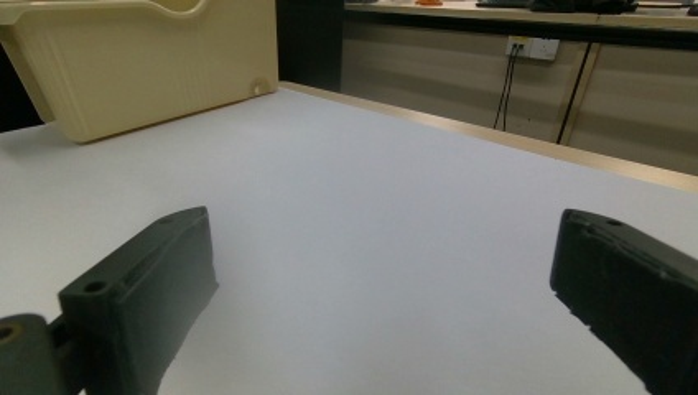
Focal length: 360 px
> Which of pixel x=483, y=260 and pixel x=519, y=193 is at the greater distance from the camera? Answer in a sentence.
Of pixel x=483, y=260 and pixel x=519, y=193, the camera is farther from pixel x=519, y=193.
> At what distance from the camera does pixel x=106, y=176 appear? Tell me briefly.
By my estimate, pixel x=106, y=176 is 37.1 centimetres from the camera.
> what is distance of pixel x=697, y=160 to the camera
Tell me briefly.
Looking through the camera, pixel x=697, y=160 is about 120.4 centimetres away.
